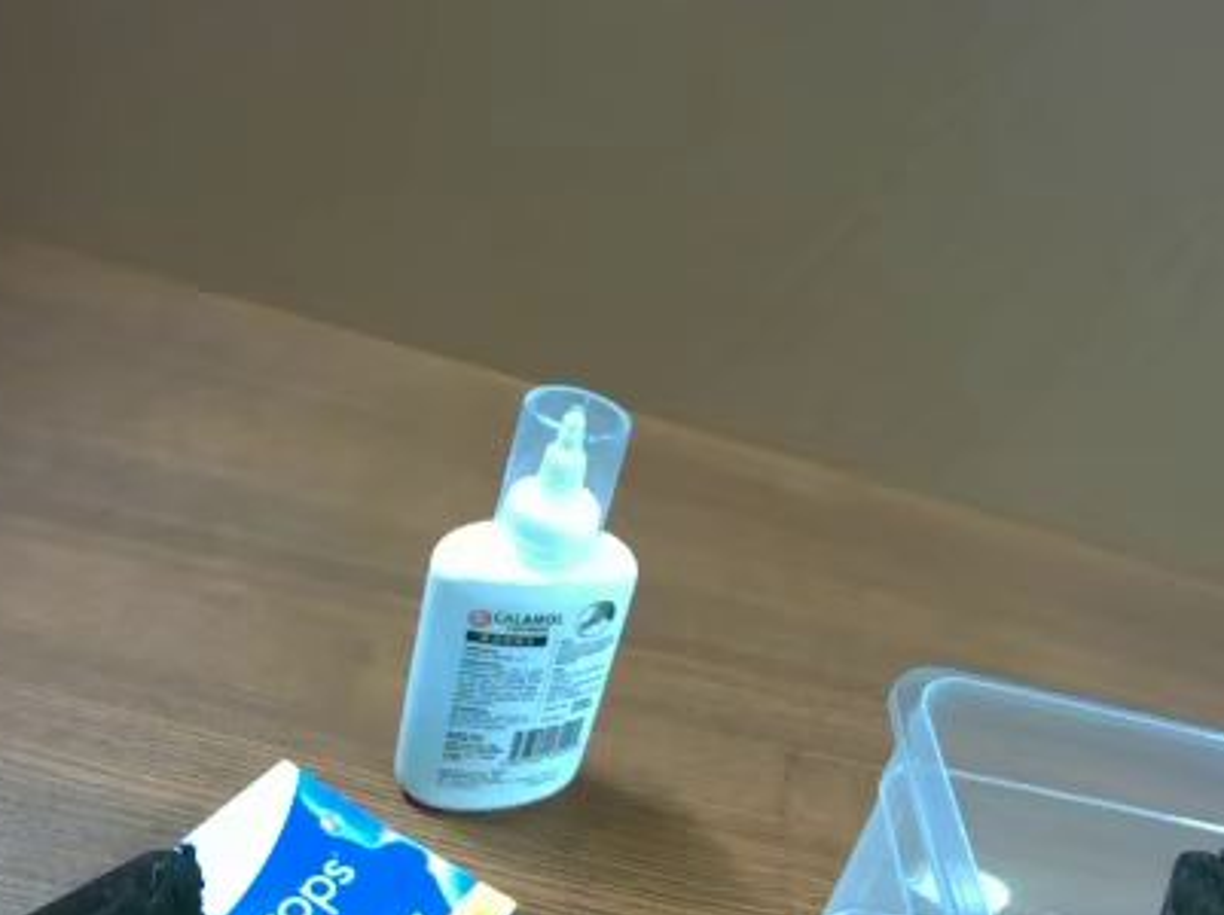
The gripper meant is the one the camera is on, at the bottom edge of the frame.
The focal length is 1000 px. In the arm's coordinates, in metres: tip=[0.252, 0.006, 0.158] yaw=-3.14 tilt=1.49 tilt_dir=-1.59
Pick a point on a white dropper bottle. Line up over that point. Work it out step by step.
White dropper bottle: pixel (520, 654)
Spot straight below the gripper: below the picture
Error right in the picture ≈ -0.019 m
Error up in the picture ≈ 0.161 m
Picture right, in the arm's axes = (cos(yaw), sin(yaw)) = (cos(-3.14), sin(-3.14)) = (-1.000, -0.002)
Picture up, in the arm's axes = (-sin(yaw), cos(yaw)) = (0.002, -1.000)
Move = error right × picture right + error up × picture up = -0.019 × (-1.000, -0.002) + 0.161 × (0.002, -1.000) = (0.019, -0.161) m
Target = tip + move = (0.252, 0.006) + (0.019, -0.161) = (0.271, -0.155) m
Length of the move = √(0.019² + (-0.161)²) = 0.162 m
Already lined up (within 0.02 m)? 0.162 ≥ 0.02, so no
